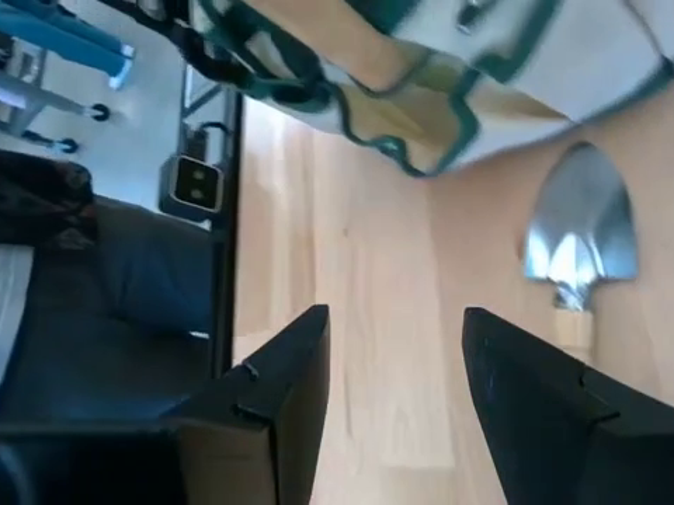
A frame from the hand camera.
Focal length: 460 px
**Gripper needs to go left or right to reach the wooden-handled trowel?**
right

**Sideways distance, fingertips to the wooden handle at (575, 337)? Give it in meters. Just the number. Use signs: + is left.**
-0.081

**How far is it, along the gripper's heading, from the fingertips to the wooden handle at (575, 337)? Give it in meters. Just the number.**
0.072

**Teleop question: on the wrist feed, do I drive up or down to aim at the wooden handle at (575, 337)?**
down

